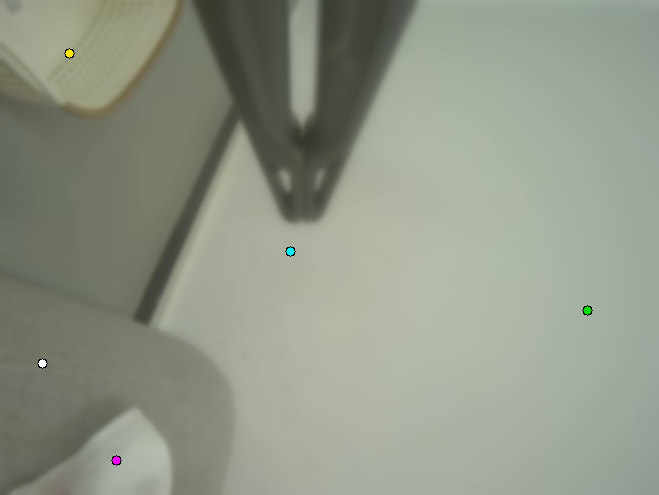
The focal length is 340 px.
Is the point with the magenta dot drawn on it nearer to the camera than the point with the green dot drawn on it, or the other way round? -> the point with the magenta dot drawn on it
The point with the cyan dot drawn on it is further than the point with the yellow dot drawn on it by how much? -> 27.4 cm
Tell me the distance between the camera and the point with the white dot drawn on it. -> 16.5 cm
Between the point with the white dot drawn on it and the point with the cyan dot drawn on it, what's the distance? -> 50.9 cm
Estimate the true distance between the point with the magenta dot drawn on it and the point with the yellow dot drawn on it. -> 50.4 cm
